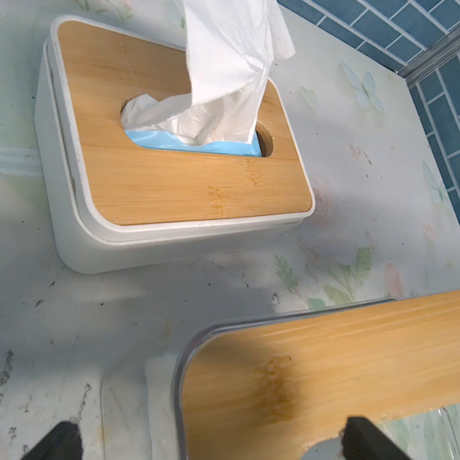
How far back from the lens is the white tissue box seen at column 175, row 179?
7 in
Check whether the end effector's approach axis comes within 0.7 in of the white tissue box seen at column 175, row 179. (Y/N)
N
